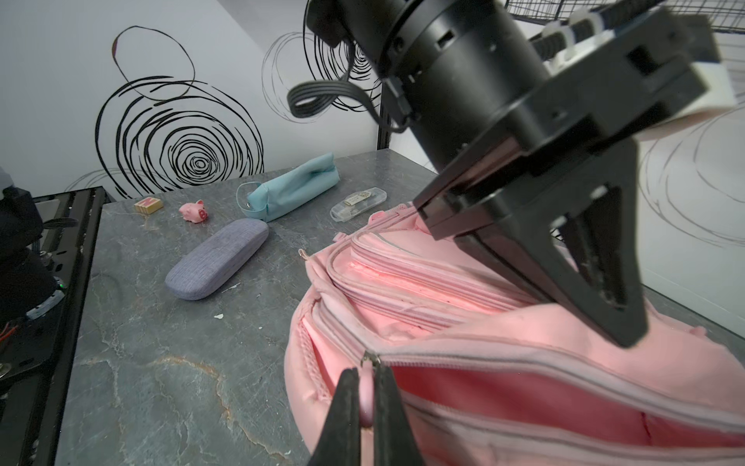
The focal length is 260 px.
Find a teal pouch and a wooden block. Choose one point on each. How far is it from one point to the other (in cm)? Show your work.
Teal pouch: pixel (278, 196), depth ≈ 45.2 cm
Wooden block: pixel (148, 204), depth ≈ 47.8 cm
Difference across the image ≈ 24.6 cm
Depth difference = 47.8 - 45.2 = 2.6 cm
Total distance = √(difference across the image² + depth difference²) = √(24.6² + 2.6²) = 24.7 cm
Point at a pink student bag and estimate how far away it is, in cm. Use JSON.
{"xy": [381, 280], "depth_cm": 16.1}
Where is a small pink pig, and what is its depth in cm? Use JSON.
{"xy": [192, 211], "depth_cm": 45.3}
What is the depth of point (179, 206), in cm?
50.6
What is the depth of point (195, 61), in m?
0.532
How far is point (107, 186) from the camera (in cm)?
53.9
